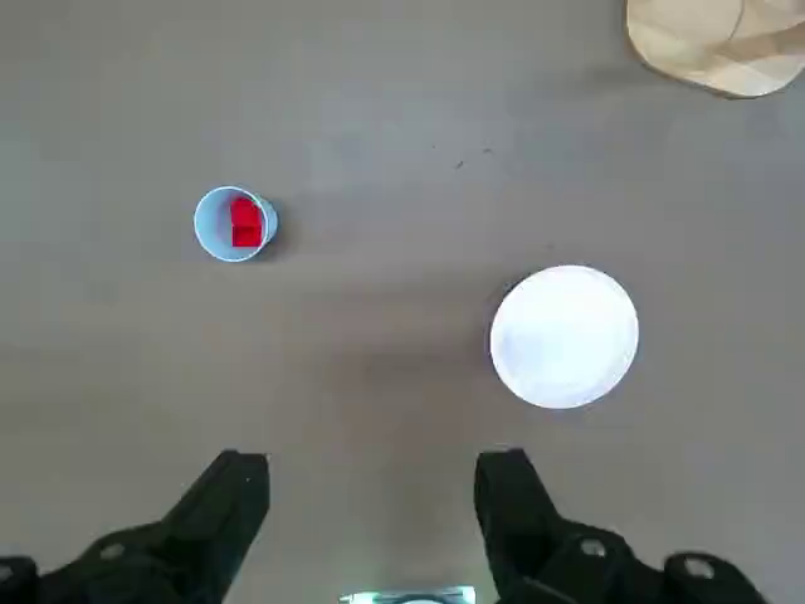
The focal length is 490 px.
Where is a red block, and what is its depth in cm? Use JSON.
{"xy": [245, 224], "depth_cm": 55.6}
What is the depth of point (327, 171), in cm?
56.8
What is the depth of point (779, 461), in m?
0.665
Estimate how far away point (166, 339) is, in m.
0.610
